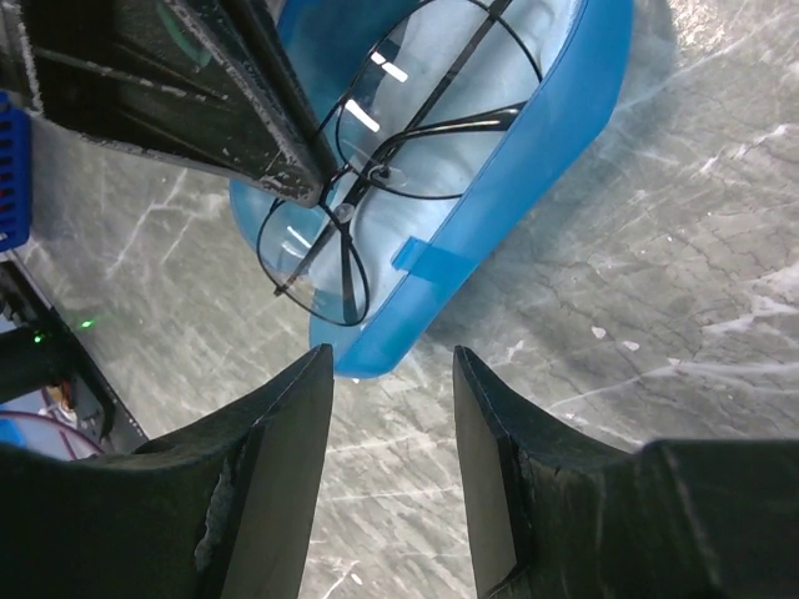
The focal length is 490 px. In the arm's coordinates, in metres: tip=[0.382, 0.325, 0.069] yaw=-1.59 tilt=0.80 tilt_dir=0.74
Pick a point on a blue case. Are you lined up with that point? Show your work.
Blue case: pixel (562, 119)
Spot straight below the gripper: (419, 340)
Gap right in the image: about 0.039 m
Gap up in the image: about 0.068 m
Image right, in the arm's axes = (cos(yaw), sin(yaw)) = (cos(-1.59), sin(-1.59)) = (-0.019, -1.000)
Image up, in the arm's axes = (-sin(yaw), cos(yaw)) = (1.000, -0.019)
Move = gap right * image right + gap up * image up = 0.039 * (-0.019, -1.000) + 0.068 * (1.000, -0.019) = (0.067, -0.040) m
Target = tip + move = (0.382, 0.325) + (0.067, -0.040) = (0.449, 0.285) m
Distance to move = sqrt(0.067^2 + (-0.040)^2) = 0.078 m
Lined up (within 0.02 m)? 0.078 >= 0.02, so no
